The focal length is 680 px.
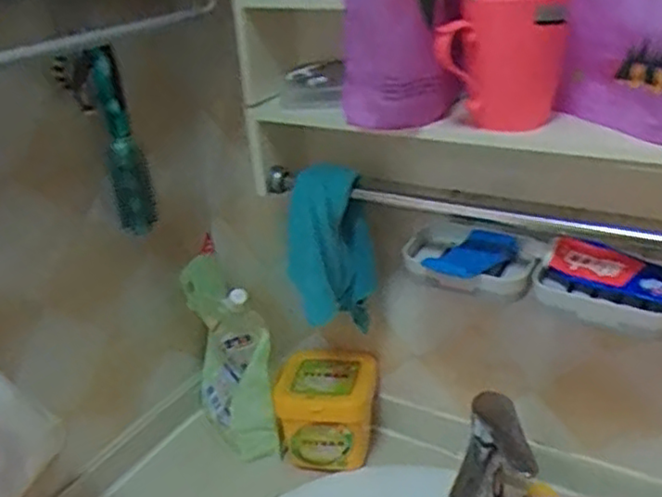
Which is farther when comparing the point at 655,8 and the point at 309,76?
the point at 309,76

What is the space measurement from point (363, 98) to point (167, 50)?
28.5 cm

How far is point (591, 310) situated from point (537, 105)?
0.182m

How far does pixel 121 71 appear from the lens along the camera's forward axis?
674mm

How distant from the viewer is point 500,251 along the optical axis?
0.676 meters

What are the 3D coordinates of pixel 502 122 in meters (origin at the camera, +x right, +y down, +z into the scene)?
(0.144, -0.106, 0.569)

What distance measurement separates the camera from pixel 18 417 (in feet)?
2.018

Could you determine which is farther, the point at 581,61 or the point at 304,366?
the point at 304,366

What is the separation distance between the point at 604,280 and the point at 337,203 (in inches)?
10.14

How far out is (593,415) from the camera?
2.495 feet

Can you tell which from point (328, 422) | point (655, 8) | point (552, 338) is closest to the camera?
point (655, 8)

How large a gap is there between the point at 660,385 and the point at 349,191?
1.288ft

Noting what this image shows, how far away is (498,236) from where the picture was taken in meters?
0.691

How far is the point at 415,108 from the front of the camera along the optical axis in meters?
0.602

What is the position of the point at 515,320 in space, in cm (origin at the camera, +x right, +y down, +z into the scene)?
(20.8, 8.1, 76.1)

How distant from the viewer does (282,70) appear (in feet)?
2.231

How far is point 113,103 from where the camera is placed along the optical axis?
682 millimetres

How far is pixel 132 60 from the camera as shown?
0.687 m

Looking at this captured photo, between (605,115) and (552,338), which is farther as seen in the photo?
(552,338)

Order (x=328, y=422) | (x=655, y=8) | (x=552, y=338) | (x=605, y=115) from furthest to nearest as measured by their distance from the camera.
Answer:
(x=328, y=422) > (x=552, y=338) > (x=605, y=115) > (x=655, y=8)

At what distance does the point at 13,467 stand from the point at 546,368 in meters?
0.560

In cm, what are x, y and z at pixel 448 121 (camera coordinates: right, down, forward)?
(10.5, -11.3, 60.7)

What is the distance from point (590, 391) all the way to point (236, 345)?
42.7cm
